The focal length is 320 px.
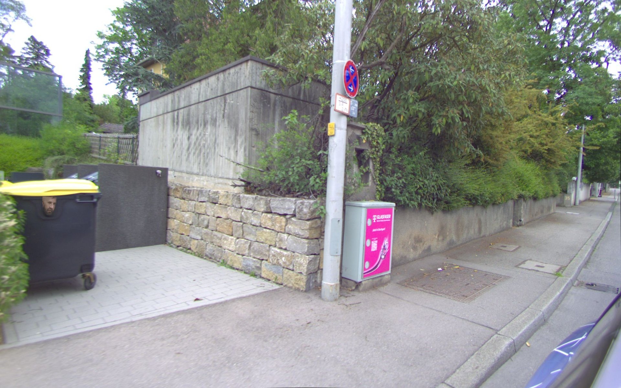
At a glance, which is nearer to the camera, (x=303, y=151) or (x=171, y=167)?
(x=303, y=151)

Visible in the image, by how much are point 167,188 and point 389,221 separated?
5027 millimetres

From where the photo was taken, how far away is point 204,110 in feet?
22.3

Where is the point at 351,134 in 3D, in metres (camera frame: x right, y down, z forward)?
(0.61, -0.73, 4.33)

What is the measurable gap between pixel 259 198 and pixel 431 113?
117 inches

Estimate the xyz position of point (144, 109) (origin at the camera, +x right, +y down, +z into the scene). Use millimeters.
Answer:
(-4732, -2282, 9361)

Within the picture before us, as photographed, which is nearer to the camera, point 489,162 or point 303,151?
point 303,151

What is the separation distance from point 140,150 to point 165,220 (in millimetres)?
3568

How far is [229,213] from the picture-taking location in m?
5.36

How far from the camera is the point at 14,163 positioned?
14734mm

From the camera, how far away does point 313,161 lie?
4.54m

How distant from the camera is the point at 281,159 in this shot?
4.77 m

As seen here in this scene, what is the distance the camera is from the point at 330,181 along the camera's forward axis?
387 cm

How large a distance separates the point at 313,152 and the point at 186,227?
3413mm

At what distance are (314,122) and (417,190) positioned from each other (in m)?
2.27

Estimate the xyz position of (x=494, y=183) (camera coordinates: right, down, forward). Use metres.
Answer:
(4.42, -0.16, 7.55)

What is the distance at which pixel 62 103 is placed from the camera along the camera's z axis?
895 inches

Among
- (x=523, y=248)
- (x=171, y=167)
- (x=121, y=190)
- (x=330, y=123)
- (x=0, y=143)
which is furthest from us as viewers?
(x=0, y=143)

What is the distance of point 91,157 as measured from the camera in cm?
1347

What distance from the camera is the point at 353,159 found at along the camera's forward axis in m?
4.70

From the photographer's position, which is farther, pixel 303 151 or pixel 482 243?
pixel 482 243

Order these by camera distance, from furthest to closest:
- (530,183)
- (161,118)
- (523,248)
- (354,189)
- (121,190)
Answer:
(530,183) → (161,118) → (523,248) → (121,190) → (354,189)

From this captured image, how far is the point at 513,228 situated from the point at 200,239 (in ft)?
29.2
